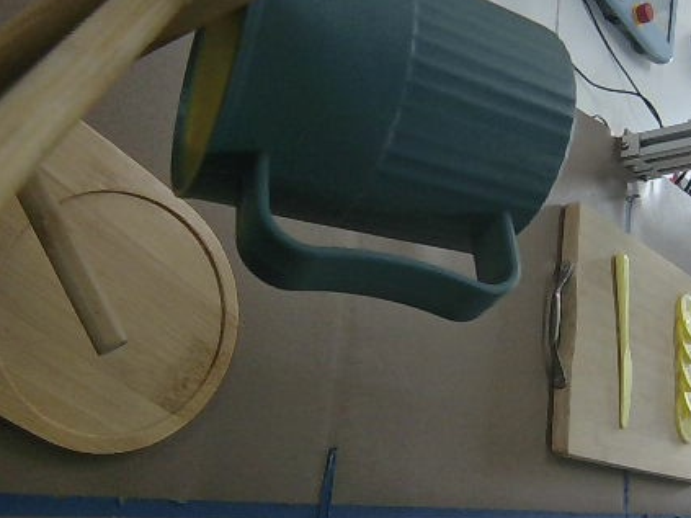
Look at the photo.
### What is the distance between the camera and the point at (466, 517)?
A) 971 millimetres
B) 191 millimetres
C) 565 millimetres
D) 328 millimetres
C

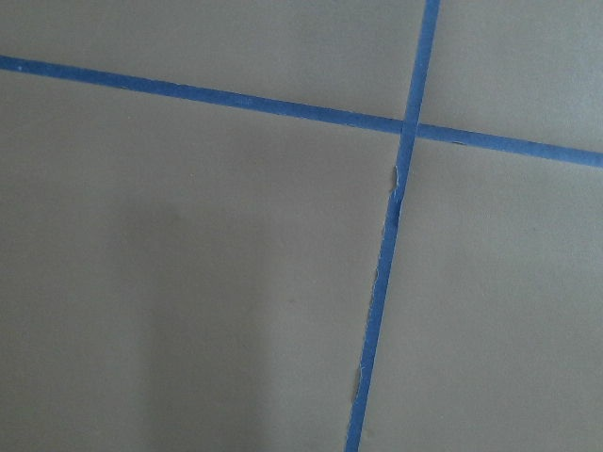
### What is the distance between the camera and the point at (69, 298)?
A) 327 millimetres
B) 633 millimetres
A

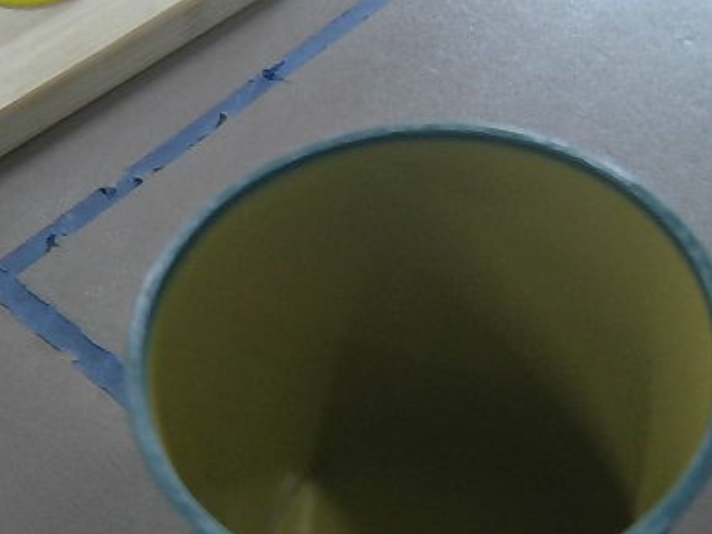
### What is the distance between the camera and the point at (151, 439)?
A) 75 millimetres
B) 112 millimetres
B

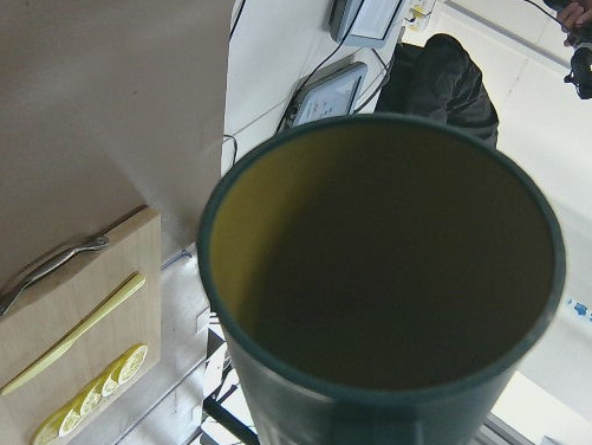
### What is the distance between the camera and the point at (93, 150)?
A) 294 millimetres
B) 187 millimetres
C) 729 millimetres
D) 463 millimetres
D

